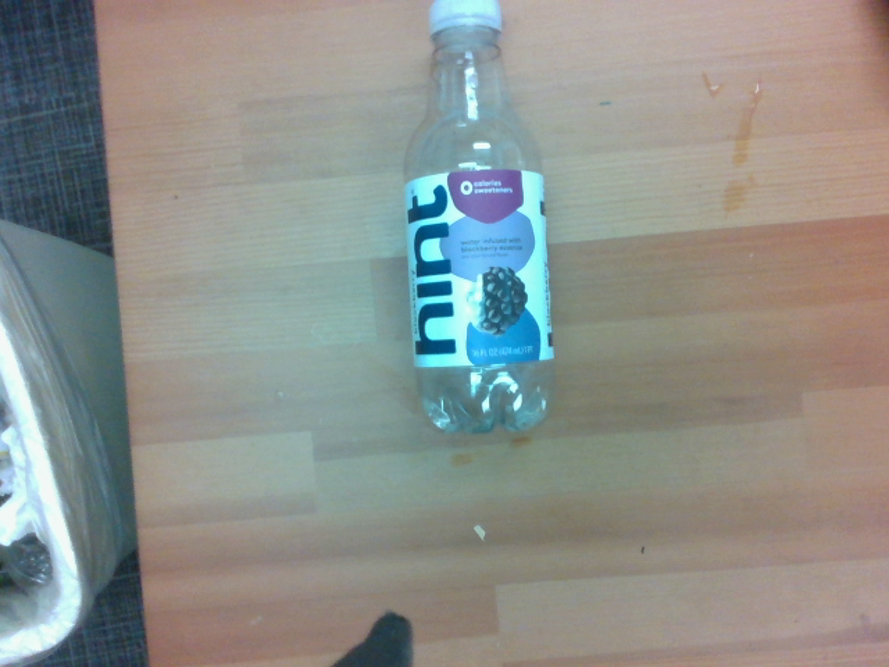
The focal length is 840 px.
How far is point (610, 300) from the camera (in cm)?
40.2
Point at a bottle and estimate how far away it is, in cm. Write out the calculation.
Location: (474, 191)
Endpoints: (407, 219), (544, 211)
Span in pixels = √((544 - 407)² + (219 - 211)²) = 137 px
Real span ≈ 6.0 cm
Depth = focal length · real span / span in pixels = 840 · 6.0 / 137 = 36.8 cm
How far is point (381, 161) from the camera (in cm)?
40.4
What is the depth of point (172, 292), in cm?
40.5
